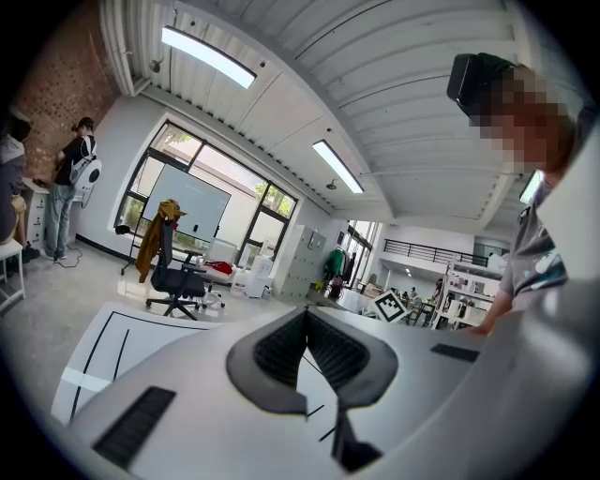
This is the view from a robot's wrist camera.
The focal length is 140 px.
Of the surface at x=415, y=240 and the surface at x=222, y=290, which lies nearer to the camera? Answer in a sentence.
Looking at the surface at x=415, y=240 and the surface at x=222, y=290, what sits nearer the lens is the surface at x=222, y=290.
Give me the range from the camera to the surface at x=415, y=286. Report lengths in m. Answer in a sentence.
In this image, the depth of the surface at x=415, y=286 is roughly 4.78 m.
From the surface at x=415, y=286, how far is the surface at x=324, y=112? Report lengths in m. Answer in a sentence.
The direct distance between the surface at x=415, y=286 and the surface at x=324, y=112 works out to 6.61 m.
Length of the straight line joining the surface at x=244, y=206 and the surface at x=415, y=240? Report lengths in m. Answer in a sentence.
The actual distance between the surface at x=244, y=206 and the surface at x=415, y=240 is close to 6.07 m.
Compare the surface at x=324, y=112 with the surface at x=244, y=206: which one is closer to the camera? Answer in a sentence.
The surface at x=324, y=112 and the surface at x=244, y=206 differ in depth, and the closer of them is the surface at x=324, y=112.
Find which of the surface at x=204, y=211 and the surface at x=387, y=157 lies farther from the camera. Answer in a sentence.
Of the surface at x=204, y=211 and the surface at x=387, y=157, the more distant from the viewpoint is the surface at x=204, y=211.
